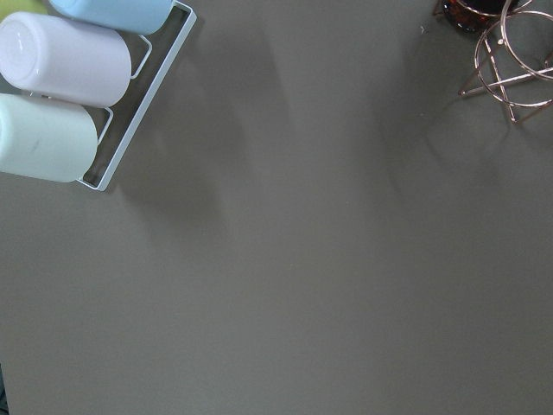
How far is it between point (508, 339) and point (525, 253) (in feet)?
0.275

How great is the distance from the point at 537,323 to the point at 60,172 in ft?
1.508

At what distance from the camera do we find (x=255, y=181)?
0.431 m

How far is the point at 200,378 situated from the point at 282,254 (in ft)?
0.514

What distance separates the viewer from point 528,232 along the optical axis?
1.274ft

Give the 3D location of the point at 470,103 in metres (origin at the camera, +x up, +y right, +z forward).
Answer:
(0.108, 0.196, 0.406)

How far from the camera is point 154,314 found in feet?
1.428

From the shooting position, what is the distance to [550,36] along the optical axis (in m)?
0.400

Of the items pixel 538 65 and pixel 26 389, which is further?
pixel 26 389

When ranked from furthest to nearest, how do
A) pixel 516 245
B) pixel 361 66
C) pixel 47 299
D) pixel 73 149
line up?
pixel 47 299 → pixel 361 66 → pixel 516 245 → pixel 73 149

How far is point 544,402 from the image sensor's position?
374 mm

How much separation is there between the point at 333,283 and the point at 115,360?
25.2 cm

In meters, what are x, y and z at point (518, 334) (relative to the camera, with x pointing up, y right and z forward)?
(-0.119, 0.230, 0.382)

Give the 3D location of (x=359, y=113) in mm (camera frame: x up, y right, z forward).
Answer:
(101, 87, 421)

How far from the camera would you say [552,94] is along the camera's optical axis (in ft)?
1.300

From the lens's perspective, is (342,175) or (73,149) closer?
(73,149)

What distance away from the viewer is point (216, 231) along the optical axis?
1.420ft

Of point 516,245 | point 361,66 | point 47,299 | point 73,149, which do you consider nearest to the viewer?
point 73,149

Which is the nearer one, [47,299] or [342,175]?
[342,175]

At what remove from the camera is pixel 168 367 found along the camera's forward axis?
42.8 cm

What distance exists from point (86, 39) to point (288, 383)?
0.368 meters

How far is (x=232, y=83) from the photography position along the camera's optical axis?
444 millimetres

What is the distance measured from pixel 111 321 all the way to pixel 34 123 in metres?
0.229
